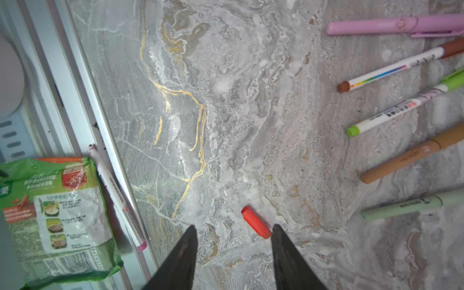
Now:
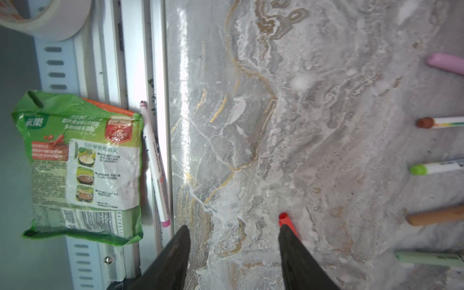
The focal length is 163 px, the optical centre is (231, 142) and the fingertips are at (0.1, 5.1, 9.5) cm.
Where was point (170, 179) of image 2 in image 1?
[135, 206]
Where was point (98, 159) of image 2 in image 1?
[61, 207]
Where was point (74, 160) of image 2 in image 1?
[41, 214]
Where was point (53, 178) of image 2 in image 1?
[28, 235]
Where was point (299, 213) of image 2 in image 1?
[260, 203]
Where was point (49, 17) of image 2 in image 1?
out of view
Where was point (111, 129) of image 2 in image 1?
[66, 178]
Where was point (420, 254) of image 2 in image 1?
[385, 208]
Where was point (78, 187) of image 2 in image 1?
[52, 237]
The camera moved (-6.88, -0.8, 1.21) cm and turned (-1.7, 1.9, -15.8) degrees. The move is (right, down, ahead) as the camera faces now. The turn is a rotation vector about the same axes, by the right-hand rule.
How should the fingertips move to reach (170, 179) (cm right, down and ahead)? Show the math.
In image 1: (135, 206)
Lens distortion: small
With the camera's turn undone = (135, 206) rotated by (1.7, -1.9, 15.8) degrees = (115, 172)
Shift in x = 115 − 170 = -55 px
Pixels from centre = 115 − 231 = -116 px
Depth = (focal length × move right − pixels from centre × move ahead) ÷ shift = (163 × (-6.88) − (-116) × 1.21) ÷ (-55) = (-1121.44 − (-140.36)) ÷ (-55) = -981.08 ÷ (-55) = 17.8 cm
Right of the camera ≈ -6.8 cm
Down from the camera ≈ 3.8 cm
Offset = (right, down, depth) − fingertips = (-6.8, 3.8, 17.8) − (0.1, 5.1, 9.5) = (-6.9, -1.3, 8.3) cm
Would the fingertips close on that exact spot? no
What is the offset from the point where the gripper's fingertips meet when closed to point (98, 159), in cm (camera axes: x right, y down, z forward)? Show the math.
In image 1: (61, 207)
Lens distortion: small
With the camera's turn undone = (61, 207) rotated by (1.7, -1.9, 15.8) degrees = (39, 153)
Shift in x = 39 − 98 = -59 px
Pixels from centre = 39 − 231 = -192 px
Depth = (focal length × move right − pixels from centre × move ahead) ÷ shift = (163 × (-6.88) − (-192) × 1.21) ÷ (-59) = (-1121.44 − (-232.32)) ÷ (-59) = -889.12 ÷ (-59) = 15.1 cm
Right of the camera = (x − centre x) × depth ÷ focal length = (98 − 231) × 15.1 ÷ 163 = -12.3 cm
Down from the camera = (y − centre y) × depth ÷ focal length = (159 − 142) × 15.1 ÷ 163 = 1.6 cm
Offset = (right, down, depth) − fingertips = (-12.3, 1.6, 15.1) − (0.1, 5.1, 9.5) = (-12.4, -3.5, 5.6) cm
Would the fingertips close on that exact spot? no
